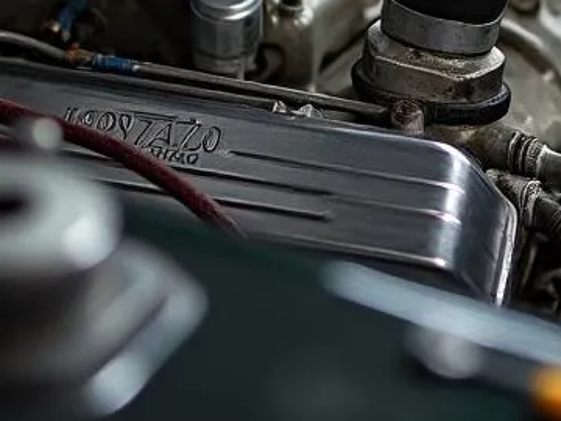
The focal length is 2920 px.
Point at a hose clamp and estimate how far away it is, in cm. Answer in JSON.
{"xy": [437, 30], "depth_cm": 144.9}
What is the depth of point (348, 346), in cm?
108.6
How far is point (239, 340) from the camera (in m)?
1.09
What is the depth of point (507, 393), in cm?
107.1
